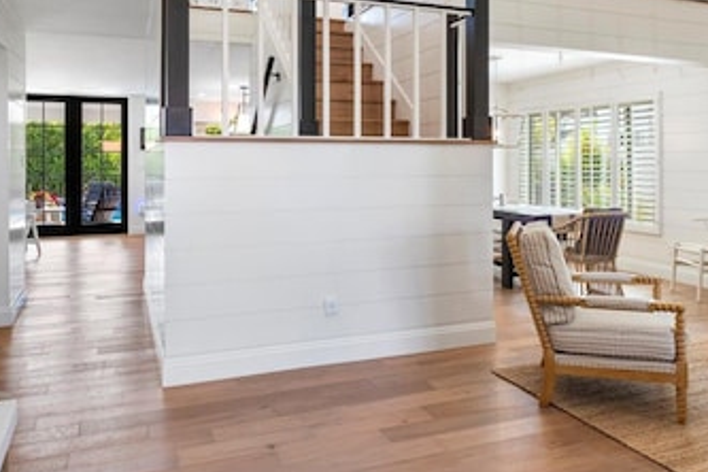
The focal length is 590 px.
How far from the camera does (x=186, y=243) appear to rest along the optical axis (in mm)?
3411

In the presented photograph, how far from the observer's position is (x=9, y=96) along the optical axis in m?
4.48

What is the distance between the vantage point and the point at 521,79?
8.74 m

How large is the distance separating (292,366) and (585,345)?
5.56 feet

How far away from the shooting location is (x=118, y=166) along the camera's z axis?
1078 centimetres

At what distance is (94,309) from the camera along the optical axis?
17.3ft

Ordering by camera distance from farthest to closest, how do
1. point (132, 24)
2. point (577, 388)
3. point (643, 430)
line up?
point (132, 24), point (577, 388), point (643, 430)

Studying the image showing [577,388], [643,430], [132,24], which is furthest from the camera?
[132,24]

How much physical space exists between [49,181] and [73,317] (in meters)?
6.25

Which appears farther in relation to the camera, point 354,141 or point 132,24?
point 132,24

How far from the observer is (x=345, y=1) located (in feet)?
12.0

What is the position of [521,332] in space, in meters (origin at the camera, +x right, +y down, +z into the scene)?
(1.24, 0.69, 4.54)

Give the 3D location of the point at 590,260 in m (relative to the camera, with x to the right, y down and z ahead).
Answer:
(2.15, 0.20, 5.51)

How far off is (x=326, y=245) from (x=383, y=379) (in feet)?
2.84

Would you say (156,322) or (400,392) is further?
(156,322)

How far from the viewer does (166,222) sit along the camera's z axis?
3.36 metres

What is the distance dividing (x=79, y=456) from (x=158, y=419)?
0.43m

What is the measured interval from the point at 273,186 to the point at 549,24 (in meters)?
3.00

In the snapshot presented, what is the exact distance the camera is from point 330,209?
147 inches

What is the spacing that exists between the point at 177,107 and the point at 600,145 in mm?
5898

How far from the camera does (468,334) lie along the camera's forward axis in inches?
166

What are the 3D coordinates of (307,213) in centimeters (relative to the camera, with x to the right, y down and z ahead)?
(-29, -15, 368)

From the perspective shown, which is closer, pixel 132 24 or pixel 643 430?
pixel 643 430
